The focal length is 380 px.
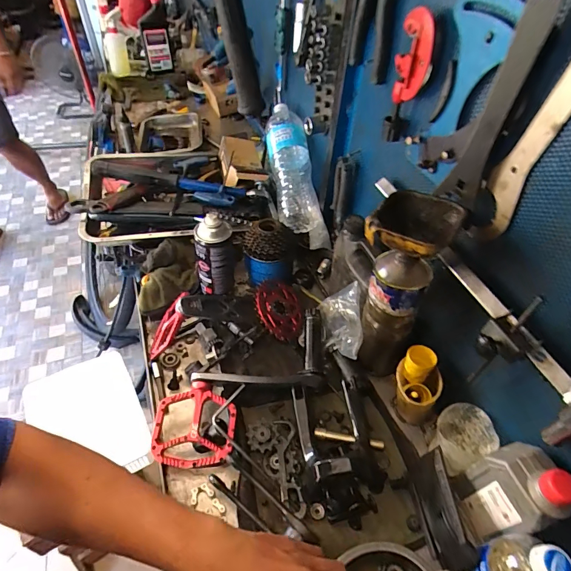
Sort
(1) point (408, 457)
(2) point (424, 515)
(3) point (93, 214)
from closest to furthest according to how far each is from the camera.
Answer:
(2) point (424, 515)
(1) point (408, 457)
(3) point (93, 214)

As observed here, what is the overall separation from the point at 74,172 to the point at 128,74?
1.165m

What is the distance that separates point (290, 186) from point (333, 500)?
598mm

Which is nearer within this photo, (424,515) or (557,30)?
(557,30)

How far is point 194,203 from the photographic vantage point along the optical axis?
0.797m

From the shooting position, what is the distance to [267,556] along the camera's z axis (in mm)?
344

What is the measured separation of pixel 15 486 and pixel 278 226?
1.743 feet

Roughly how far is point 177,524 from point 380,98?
60.8 centimetres

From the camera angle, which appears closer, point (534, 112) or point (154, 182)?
point (534, 112)

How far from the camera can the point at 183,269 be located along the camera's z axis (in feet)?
2.401

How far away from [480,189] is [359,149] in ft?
0.968

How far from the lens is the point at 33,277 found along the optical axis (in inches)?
78.39

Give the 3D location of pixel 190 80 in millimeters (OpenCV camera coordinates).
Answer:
(-360, -773, 1433)

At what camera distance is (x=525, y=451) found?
0.416 m

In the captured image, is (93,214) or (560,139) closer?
(560,139)

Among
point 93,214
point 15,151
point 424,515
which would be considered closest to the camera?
point 424,515

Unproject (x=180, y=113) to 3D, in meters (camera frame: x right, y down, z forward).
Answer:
(-0.354, -0.578, 1.278)

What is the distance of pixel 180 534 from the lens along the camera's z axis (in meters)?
0.332

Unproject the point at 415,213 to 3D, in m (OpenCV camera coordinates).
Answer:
(0.161, -0.089, 0.472)

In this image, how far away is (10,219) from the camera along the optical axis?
2196 millimetres

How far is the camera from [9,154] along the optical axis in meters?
1.853

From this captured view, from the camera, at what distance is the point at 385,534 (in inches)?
19.11

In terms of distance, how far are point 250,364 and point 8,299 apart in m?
1.796
